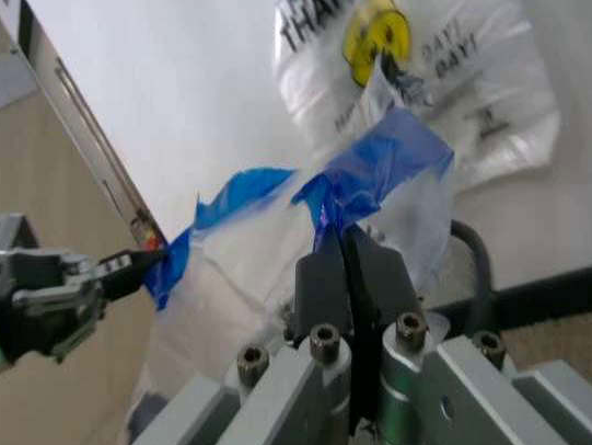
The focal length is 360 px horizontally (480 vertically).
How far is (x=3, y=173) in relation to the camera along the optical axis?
1945 mm

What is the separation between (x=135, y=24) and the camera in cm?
74.8

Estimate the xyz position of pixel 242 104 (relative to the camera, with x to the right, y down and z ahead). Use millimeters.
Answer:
(-98, -162, 663)

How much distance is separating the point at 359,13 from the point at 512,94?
205mm

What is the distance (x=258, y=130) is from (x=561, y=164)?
466 mm

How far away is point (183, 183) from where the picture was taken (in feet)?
2.86

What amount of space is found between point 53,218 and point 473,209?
225.4 centimetres

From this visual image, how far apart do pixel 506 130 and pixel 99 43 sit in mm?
863

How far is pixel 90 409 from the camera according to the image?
1.90 m

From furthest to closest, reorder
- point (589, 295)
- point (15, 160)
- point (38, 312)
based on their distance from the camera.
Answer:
point (15, 160), point (589, 295), point (38, 312)

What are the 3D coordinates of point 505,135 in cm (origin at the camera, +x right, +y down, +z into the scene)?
(22.9, -7.1, 38.3)

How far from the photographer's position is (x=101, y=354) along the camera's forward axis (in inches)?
78.66

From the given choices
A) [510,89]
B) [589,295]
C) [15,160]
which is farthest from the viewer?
[15,160]

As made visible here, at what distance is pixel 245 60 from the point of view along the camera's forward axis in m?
0.62

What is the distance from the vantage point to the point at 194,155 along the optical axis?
31.62 inches

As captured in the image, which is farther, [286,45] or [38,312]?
[286,45]

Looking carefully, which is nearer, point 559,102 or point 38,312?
point 38,312

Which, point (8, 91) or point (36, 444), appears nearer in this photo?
point (36, 444)

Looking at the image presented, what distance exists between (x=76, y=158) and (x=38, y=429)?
115.8 cm

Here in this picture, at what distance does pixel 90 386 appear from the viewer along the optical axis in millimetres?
1924

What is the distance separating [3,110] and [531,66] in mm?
2528

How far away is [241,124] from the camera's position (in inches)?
26.97

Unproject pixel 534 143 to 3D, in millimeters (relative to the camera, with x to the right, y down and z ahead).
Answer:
(244, -61, 357)
